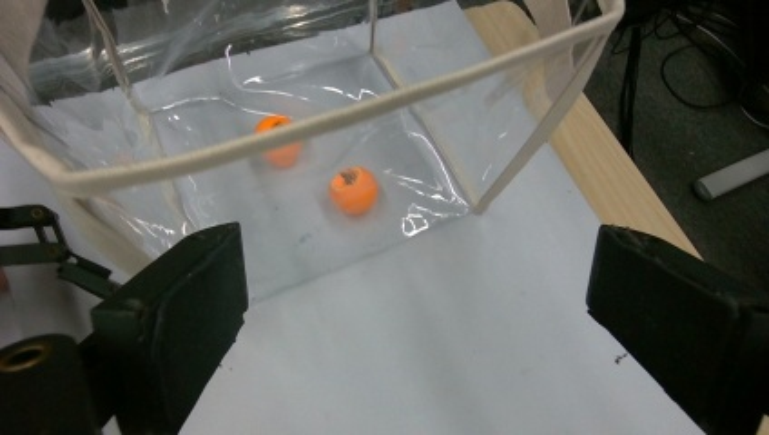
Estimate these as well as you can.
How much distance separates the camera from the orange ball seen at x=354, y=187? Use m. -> About 0.353 m.
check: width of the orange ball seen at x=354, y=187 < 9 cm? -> Yes.
